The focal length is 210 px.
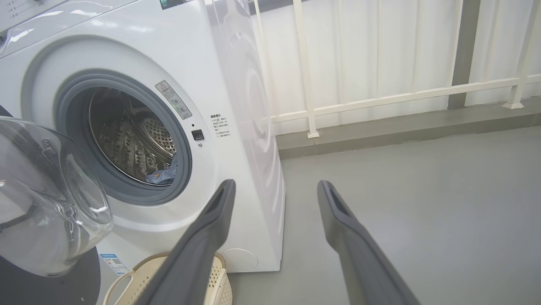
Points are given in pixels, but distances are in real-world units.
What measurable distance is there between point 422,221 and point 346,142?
55.3 cm

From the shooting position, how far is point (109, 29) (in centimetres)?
34.5

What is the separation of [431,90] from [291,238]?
1072 millimetres

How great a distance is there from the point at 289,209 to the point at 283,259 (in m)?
0.221

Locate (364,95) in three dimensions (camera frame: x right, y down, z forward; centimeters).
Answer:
(53.0, -31.3, 114.6)

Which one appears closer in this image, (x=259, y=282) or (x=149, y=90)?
(x=149, y=90)

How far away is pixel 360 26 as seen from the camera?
1.003m

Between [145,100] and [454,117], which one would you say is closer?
[145,100]

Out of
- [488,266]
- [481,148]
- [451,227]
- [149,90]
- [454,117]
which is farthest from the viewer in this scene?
[454,117]

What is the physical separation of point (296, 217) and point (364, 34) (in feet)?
3.108

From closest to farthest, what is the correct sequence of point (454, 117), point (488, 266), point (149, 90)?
1. point (149, 90)
2. point (488, 266)
3. point (454, 117)

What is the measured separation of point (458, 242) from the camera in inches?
21.71

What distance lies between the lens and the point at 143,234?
56.2cm

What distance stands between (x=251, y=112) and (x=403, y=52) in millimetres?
990

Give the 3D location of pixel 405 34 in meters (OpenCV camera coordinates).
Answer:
(0.680, -0.585, 0.996)

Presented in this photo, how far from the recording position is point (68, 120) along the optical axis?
454 millimetres

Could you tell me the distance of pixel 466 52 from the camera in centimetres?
96.5

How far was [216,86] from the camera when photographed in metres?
0.368

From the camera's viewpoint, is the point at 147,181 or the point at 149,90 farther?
the point at 147,181

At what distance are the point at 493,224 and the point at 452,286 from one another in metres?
0.276

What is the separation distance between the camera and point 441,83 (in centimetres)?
107.6

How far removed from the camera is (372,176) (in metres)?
0.917

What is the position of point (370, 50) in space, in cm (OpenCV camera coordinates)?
(52.2, -52.4, 104.4)
